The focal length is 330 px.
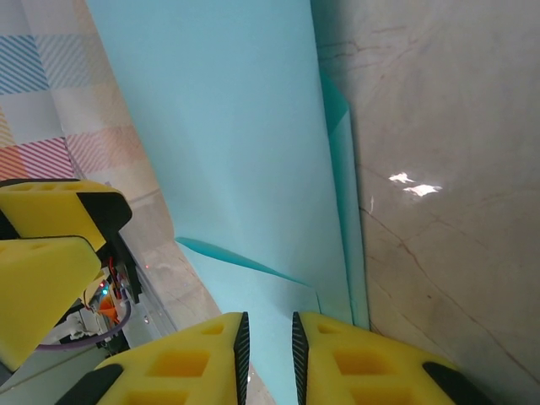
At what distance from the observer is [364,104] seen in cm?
6.0

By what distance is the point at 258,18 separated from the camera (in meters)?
0.069

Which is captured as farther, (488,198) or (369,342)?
(369,342)

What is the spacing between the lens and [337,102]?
6.4 cm

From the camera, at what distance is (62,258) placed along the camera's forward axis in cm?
11.1

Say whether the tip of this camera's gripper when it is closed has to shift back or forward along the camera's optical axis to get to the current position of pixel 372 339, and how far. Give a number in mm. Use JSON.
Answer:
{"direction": "back", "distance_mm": 22}

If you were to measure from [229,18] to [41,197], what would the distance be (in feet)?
0.446

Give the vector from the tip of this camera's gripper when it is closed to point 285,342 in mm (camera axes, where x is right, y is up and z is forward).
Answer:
(5, -11, 17)

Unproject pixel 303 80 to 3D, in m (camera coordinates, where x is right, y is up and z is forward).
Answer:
(0.007, 0.025, 0.066)

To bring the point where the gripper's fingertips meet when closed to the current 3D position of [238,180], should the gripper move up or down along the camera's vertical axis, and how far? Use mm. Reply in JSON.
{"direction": "up", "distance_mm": 42}

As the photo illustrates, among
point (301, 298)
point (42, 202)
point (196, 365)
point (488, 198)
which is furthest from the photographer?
point (42, 202)

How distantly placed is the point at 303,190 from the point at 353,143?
0.018m

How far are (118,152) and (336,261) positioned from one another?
0.721 feet

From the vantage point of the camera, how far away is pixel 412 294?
0.211 ft

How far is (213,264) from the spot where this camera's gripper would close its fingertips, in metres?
0.049

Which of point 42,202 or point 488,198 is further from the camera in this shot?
point 42,202

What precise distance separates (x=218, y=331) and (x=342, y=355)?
2.9cm

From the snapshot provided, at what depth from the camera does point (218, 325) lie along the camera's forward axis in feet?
0.262

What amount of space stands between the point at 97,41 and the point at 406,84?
0.694 ft

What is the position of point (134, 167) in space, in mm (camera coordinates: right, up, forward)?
(-87, 24, 220)

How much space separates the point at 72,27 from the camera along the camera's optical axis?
250 millimetres

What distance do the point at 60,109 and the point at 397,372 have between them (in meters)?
0.597

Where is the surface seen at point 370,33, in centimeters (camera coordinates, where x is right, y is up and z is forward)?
(1.7, 2.8, 5.4)

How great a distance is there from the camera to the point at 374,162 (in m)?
0.062

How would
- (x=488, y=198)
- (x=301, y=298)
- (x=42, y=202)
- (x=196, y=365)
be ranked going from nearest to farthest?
(x=488, y=198) → (x=196, y=365) → (x=301, y=298) → (x=42, y=202)

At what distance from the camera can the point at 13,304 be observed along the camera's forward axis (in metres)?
0.100

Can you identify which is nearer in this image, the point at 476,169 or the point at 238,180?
the point at 476,169
